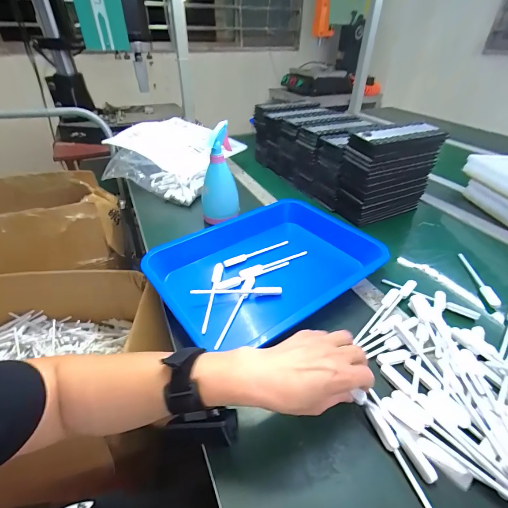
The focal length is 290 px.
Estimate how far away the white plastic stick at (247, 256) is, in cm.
56.1
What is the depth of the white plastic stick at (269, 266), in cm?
53.1
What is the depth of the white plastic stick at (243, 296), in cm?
45.2
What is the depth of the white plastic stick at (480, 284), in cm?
51.6
